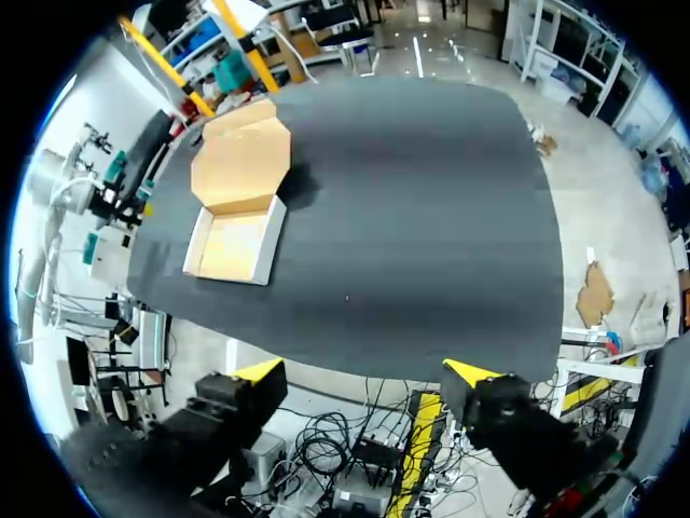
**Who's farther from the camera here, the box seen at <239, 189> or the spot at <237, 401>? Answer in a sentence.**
Between the box seen at <239, 189> and the spot at <237, 401>, the more distant from the lens is the box seen at <239, 189>.

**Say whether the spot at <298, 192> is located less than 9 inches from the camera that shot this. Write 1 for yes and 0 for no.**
0

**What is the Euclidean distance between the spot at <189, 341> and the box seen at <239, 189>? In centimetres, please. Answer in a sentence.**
The real-world distance between the spot at <189, 341> and the box seen at <239, 189> is approximately 147.5 centimetres.

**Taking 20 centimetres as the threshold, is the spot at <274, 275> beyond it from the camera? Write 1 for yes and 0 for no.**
1

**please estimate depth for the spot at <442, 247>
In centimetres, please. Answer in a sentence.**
From the viewpoint of this photo, the spot at <442, 247> is 30.9 centimetres away.

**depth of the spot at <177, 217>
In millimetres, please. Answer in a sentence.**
The distance from the camera to the spot at <177, 217> is 453 millimetres.

